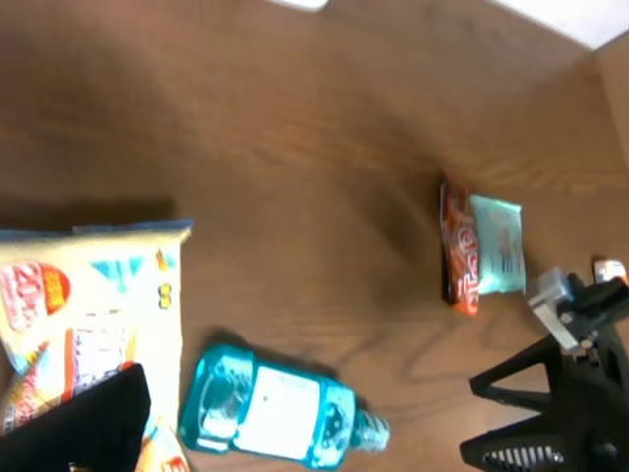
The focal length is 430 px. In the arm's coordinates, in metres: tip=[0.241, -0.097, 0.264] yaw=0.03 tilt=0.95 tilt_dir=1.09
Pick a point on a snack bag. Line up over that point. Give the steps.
Snack bag: at (459, 237)
Going straight down, the gripper lands at: (137, 380)
Error right in the image ≈ 0.324 m
Error up in the image ≈ 0.165 m
Image right, in the arm's axes = (cos(yaw), sin(yaw)) = (cos(0.03), sin(0.03)) = (1.000, 0.030)
Image up, in the arm's axes = (-sin(yaw), cos(yaw)) = (-0.030, 1.000)
Move = error right × image right + error up × image up = 0.324 × (1.000, 0.030) + 0.165 × (-0.030, 1.000) = (0.319, 0.175) m
New position = tip + move = (0.241, -0.097) + (0.319, 0.175) = (0.560, 0.078) m
Distance to move = √(0.319² + 0.175²) = 0.364 m
Lined up already (within 0.02 m)? 0.364 ≥ 0.02, so no
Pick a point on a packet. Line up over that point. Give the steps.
Packet: at (80, 289)
Going straight down, the gripper lands at: (137, 380)
Error right in the image ≈ -0.048 m
Error up in the image ≈ 0.052 m
Image right, in the arm's axes = (cos(yaw), sin(yaw)) = (cos(0.03), sin(0.03)) = (1.000, 0.030)
Image up, in the arm's axes = (-sin(yaw), cos(yaw)) = (-0.030, 1.000)
Move = error right × image right + error up × image up = -0.048 × (1.000, 0.030) + 0.052 × (-0.030, 1.000) = (-0.050, 0.051) m
New position = tip + move = (0.241, -0.097) + (-0.050, 0.051) = (0.191, -0.046) m
Distance to move = √((-0.050)² + 0.051²) = 0.071 m
Lined up already (within 0.02 m)? 0.071 ≥ 0.02, so no
